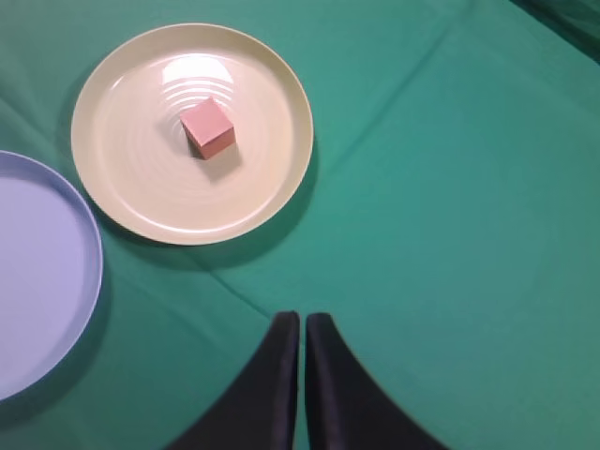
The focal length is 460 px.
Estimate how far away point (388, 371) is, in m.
0.356
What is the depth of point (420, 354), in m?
0.361
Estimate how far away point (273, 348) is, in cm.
9.4
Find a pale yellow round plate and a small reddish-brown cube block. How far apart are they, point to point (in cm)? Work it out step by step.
Pale yellow round plate: at (271, 170), depth ≈ 37.8 cm
Small reddish-brown cube block: at (208, 128), depth ≈ 35.3 cm
Difference across the image ≈ 5.5 cm
Depth difference = 37.8 − 35.3 = 2.5 cm
Total distance = √(difference across the image² + depth difference²) = √(5.5² + 2.5²) = 6.0 cm
